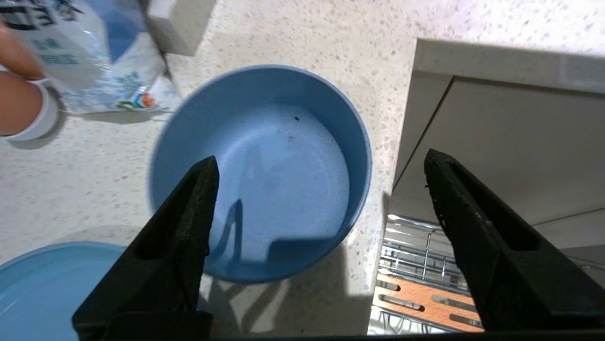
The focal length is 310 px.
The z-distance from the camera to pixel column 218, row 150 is 21.4 centimetres.
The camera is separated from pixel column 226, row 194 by 21.0 centimetres.
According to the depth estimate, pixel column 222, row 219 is 20.5 centimetres from the camera.
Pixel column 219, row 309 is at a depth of 18.8 centimetres.
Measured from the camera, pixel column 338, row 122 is 19.2 centimetres away.
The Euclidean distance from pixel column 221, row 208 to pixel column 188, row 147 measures 4.6 centimetres.
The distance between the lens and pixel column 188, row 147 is 20.1 centimetres.
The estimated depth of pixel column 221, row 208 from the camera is 20.7 centimetres.
